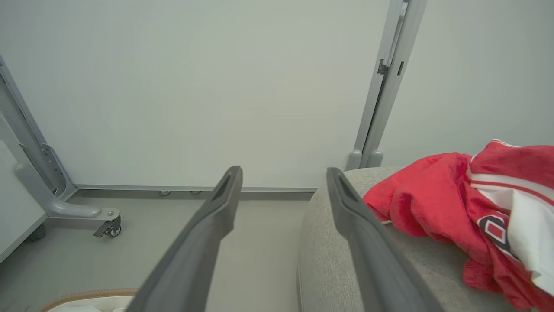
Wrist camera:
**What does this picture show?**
A gripper's two dark fingers reach toward a pale panel, with red and white fabric lying on a rounded grey padded surface to the right.

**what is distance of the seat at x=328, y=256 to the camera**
11.7 inches

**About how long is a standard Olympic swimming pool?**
50 metres

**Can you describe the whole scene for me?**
The view looks out between two dark gripper fingers toward large plain white panels standing on a grey floor. On the right, a crumpled red and white cloth rests on a rounded, light grey upholstered piece. On the left, a metal frame with a caster wheel stands on the floor.

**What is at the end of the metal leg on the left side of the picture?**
A caster wheel

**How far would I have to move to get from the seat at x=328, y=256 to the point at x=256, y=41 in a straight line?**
18.9 inches

